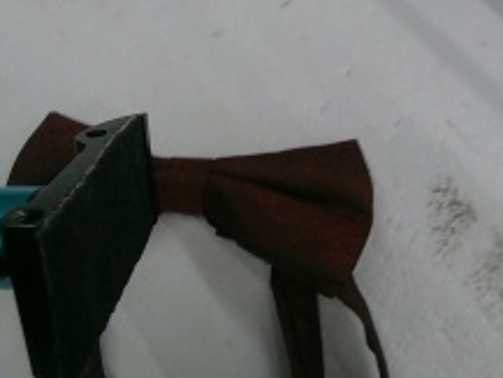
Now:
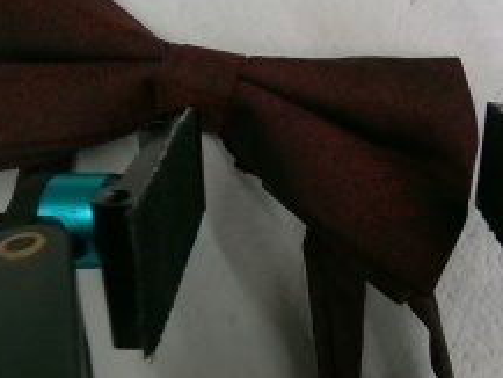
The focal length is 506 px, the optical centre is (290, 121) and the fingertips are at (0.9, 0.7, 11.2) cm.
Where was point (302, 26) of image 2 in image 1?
[250, 136]
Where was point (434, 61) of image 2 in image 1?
[340, 143]
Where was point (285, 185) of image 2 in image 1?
[248, 235]
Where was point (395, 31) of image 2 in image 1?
[313, 129]
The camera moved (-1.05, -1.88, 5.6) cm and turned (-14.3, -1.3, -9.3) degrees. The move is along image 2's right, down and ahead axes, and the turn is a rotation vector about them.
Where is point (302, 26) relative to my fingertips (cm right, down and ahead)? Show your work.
Match in image 1: (250, 136)
Lens distortion: small
Corrected for the turn = (250, 136) rotated by (14.3, 1.3, 9.3) degrees = (269, 3)
Shift in x = 269 - 302 = -33 px
Pixels from centre = 269 - 290 = -21 px
Depth = (focal length * move right - pixels from centre * move ahead) / shift = (506 * (-1.05) - (-21) * 5.6) / (-33) = (-531.3 - (-117.6)) / (-33) = -413.7 / (-33) = 12.5 cm
Right of the camera = (x - centre x) * depth / focal length = (302 - 290) * 12.5 / 506 = 0.3 cm
Down from the camera = (y - centre y) * depth / focal length = (26 - 121) * 12.5 / 506 = -2.3 cm
Offset = (right, down, depth) - fingertips = (0.3, -2.3, 12.5) - (0.9, 0.7, 11.2) = (-0.6, -3.0, 1.3) cm
Between the fingers? no
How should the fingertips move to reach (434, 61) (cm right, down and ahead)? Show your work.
Match in image 1: (340, 143)
Lens distortion: small
Corrected for the turn = (340, 143) rotated by (14.3, 1.3, 9.3) degrees = (359, 25)
Shift in x = 359 - 434 = -75 px
Pixels from centre = 359 - 290 = 69 px
Depth = (focal length * move right - pixels from centre * move ahead) / shift = (506 * (-1.05) - 69 * 5.6) / (-75) = (-531.3 - 386.4) / (-75) = -917.7 / (-75) = 12.2 cm
Right of the camera = (x - centre x) * depth / focal length = (434 - 290) * 12.2 / 506 = 3.5 cm
Down from the camera = (y - centre y) * depth / focal length = (61 - 121) * 12.2 / 506 = -1.4 cm
Offset = (right, down, depth) - fingertips = (3.5, -1.4, 12.2) - (0.9, 0.7, 11.2) = (2.6, -2.1, 1.0) cm
Between the fingers? no
